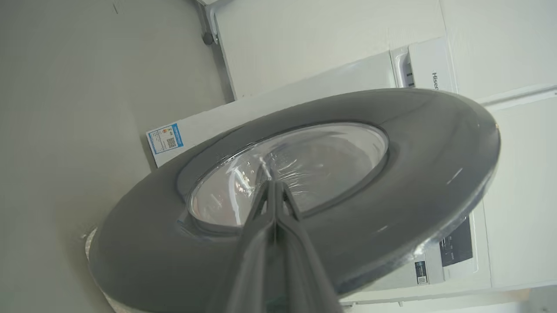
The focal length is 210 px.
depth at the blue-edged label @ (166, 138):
61.4 cm
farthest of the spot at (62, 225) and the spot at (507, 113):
The spot at (507, 113)
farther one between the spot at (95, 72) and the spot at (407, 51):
The spot at (95, 72)
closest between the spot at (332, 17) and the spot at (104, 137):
The spot at (104, 137)
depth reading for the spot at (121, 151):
52.5 cm
